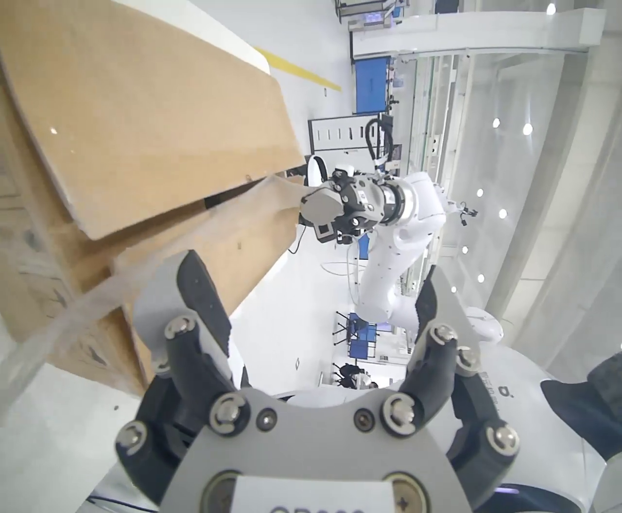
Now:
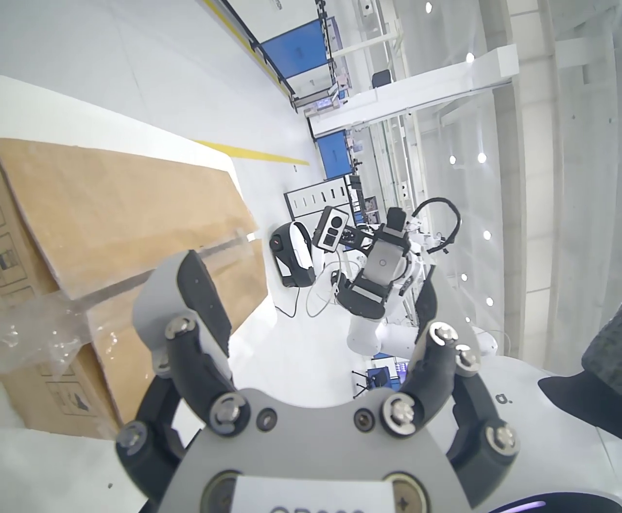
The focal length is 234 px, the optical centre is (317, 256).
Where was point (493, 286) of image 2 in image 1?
[490, 265]
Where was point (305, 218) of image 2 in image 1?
[326, 153]
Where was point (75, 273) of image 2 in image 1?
[91, 200]
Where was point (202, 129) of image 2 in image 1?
[230, 20]
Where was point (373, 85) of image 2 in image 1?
[435, 10]
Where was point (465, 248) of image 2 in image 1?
[476, 221]
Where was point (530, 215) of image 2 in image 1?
[554, 204]
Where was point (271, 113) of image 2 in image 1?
[311, 15]
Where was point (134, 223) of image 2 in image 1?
[170, 131]
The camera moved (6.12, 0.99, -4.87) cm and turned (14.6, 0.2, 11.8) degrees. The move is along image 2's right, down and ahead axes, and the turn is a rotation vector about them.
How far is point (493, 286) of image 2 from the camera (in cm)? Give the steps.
Same point in image 1: (490, 265)
Lens distortion: small
Corrected for the turn = (490, 265) rotated by (-14.6, -0.2, -11.8) degrees = (497, 289)
Shift in x = 497 - 493 = 4 px, too small to triangulate
Estimated depth: about 623.1 cm
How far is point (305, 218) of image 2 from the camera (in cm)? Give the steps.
Same point in image 1: (326, 153)
Lens distortion: small
Corrected for the turn = (326, 153) rotated by (-14.6, -0.2, -11.8) degrees = (311, 218)
Shift in x = 311 - 305 = 6 px, too small to triangulate
Estimated depth: about 320.3 cm
